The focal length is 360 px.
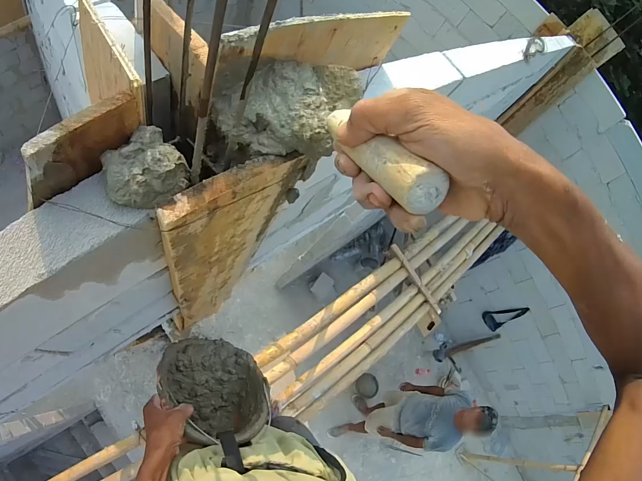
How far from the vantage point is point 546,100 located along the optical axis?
6.052 feet

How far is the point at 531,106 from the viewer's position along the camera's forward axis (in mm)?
1923

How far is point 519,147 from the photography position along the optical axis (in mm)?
175

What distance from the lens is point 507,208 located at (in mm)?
191

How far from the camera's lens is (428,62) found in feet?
1.865

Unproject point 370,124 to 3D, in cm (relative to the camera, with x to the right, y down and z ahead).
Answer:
(3.1, -7.0, 20.6)

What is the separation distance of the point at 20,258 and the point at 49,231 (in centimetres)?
4.0

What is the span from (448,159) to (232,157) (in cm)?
25.2

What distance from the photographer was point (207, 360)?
687 mm

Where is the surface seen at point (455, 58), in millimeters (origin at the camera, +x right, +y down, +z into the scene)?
(280, -366, 614)

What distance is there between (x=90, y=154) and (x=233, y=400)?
612mm

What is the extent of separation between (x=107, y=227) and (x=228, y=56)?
0.647 ft

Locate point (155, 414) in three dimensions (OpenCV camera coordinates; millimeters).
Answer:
(-259, 280, 474)

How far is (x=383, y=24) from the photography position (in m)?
0.404

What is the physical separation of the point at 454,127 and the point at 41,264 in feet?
1.121

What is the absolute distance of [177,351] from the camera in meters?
0.639

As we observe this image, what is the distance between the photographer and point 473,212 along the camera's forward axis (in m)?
0.210

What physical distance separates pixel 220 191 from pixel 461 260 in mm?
1963
